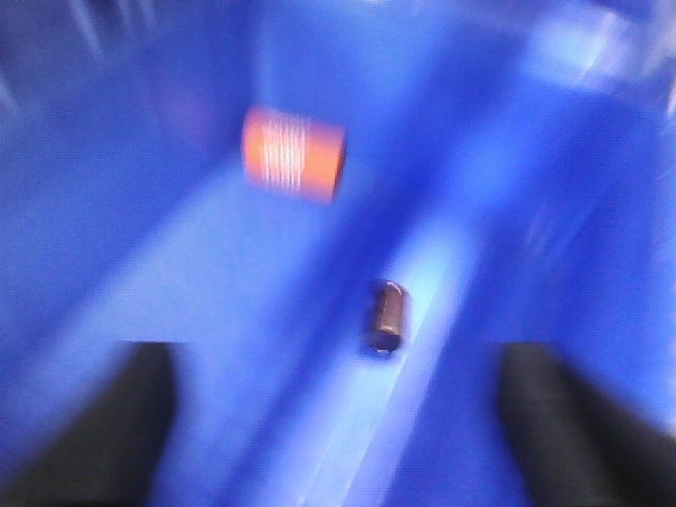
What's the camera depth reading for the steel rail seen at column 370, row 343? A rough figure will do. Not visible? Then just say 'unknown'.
unknown
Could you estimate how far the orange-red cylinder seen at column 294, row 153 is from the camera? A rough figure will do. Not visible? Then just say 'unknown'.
448 mm.
